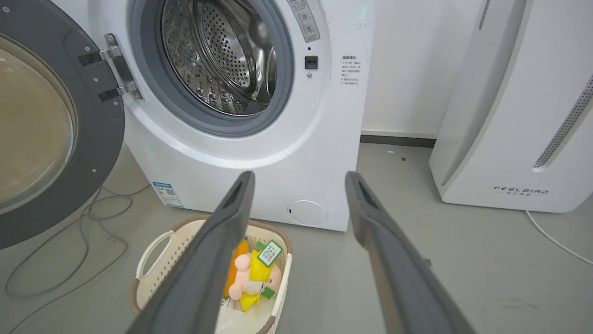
What distance is the spot at pixel x=444, y=99 from the camera at? (in cm)
Answer: 84.5
Of the two, the spot at pixel x=306, y=125 and the spot at pixel x=487, y=246, which one is farther back?
Answer: spot at pixel x=487, y=246
How much distance separates the camera from the spot at pixel x=71, y=116? (in cm)
Answer: 41.6
What's the camera depth reading for the spot at pixel x=45, y=93? (in cm)
Answer: 38.2
What distance is the spot at pixel x=490, y=39 from the camera at? (in cm)
Answer: 49.7
